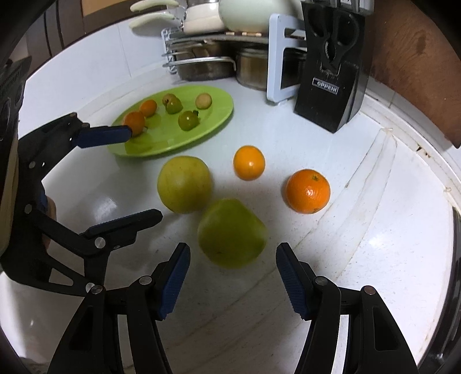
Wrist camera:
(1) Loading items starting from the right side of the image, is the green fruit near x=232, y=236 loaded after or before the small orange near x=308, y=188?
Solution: After
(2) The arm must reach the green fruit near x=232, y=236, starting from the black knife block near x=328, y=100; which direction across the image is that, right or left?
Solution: Left
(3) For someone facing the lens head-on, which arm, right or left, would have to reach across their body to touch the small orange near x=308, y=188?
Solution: Right
